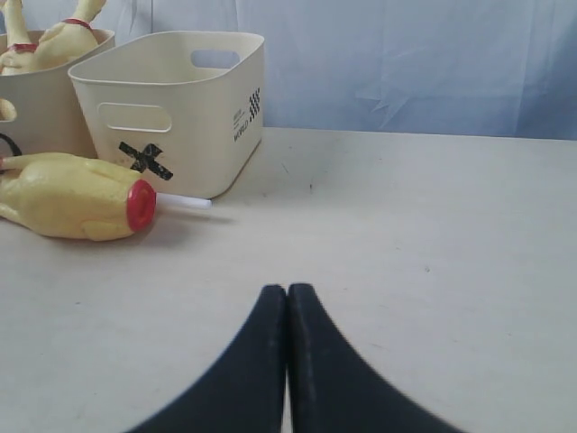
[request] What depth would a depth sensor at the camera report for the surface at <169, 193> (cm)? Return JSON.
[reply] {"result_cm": 50.5}
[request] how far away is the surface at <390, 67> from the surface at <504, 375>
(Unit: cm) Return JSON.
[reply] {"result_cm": 55.3}
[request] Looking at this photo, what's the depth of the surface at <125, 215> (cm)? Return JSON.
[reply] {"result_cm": 42.1}
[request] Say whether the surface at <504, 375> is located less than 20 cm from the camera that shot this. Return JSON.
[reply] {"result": false}
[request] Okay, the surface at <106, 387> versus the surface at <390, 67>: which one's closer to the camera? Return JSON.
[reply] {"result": "surface at <106, 387>"}
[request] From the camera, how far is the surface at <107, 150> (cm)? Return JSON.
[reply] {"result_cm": 49.0}
